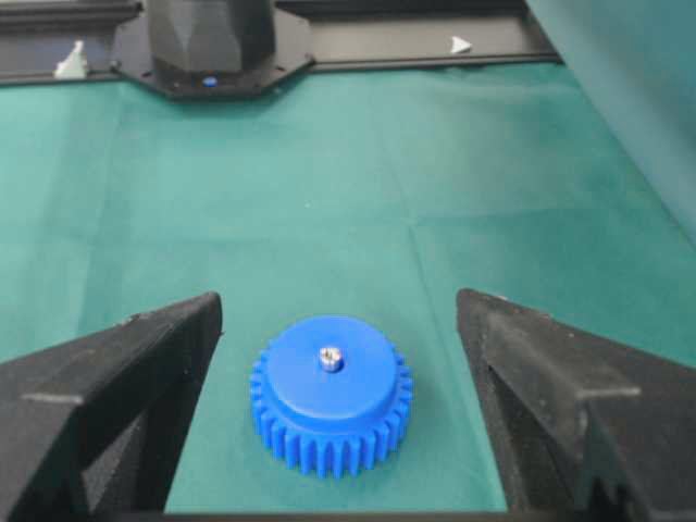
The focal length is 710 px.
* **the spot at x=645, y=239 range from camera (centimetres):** 50.0
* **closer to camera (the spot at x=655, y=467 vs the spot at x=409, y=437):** spot at x=655, y=467
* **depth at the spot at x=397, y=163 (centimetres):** 54.9
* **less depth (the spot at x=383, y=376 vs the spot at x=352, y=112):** spot at x=383, y=376
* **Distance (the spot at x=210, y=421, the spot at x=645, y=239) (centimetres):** 32.5
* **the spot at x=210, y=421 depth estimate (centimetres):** 39.0
